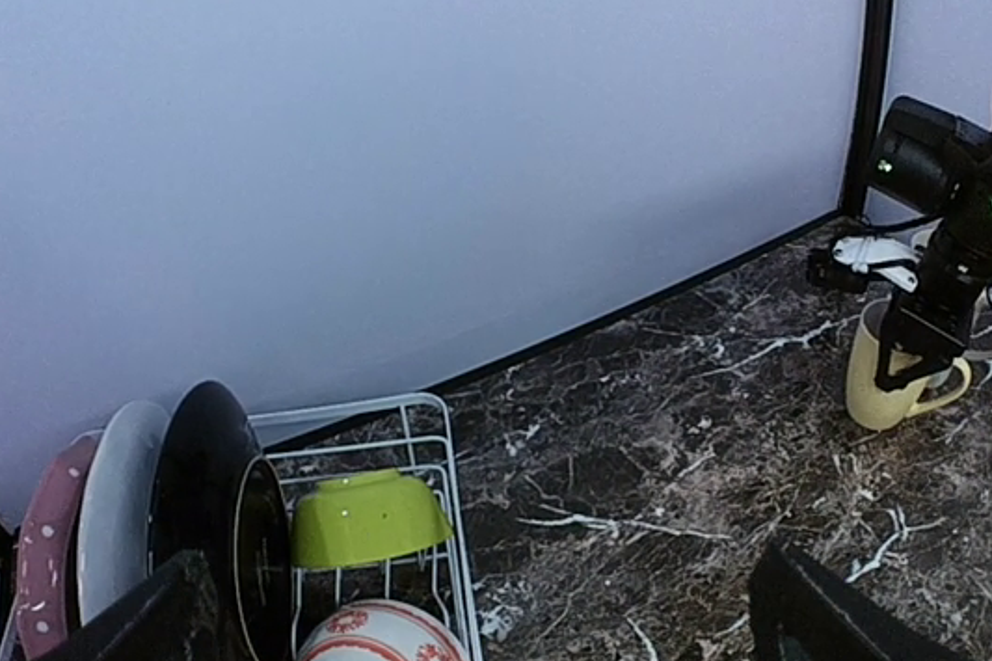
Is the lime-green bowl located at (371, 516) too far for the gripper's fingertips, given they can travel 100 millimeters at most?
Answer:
Yep.
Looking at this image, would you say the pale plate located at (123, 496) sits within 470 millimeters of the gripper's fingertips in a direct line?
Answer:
Yep.
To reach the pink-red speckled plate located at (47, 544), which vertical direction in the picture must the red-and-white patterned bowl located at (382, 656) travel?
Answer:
Up.
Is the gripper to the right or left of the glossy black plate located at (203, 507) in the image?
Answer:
Right.
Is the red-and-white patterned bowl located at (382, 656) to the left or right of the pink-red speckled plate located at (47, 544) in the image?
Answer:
Right.
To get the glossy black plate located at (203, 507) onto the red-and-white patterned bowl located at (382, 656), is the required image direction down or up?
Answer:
Down.
